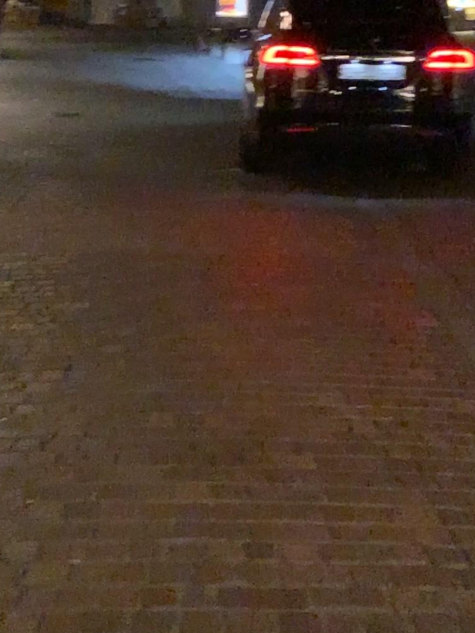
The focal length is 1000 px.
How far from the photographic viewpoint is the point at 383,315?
15.5ft

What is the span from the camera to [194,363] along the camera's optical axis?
13.2 feet

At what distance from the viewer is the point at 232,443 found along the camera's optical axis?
3305mm

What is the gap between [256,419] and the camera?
3.50m

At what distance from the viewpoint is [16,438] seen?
3318 millimetres

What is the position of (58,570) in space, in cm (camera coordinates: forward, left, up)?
(255, 46, -65)

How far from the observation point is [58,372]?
12.8ft

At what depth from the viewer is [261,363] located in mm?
4048

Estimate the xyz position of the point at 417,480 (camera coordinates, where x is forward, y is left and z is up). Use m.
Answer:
(3.11, -0.56, -0.51)

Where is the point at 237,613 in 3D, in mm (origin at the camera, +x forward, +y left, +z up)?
(2383, -1, -713)

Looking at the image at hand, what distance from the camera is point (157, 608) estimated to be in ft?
7.85

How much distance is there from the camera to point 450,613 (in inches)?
95.3
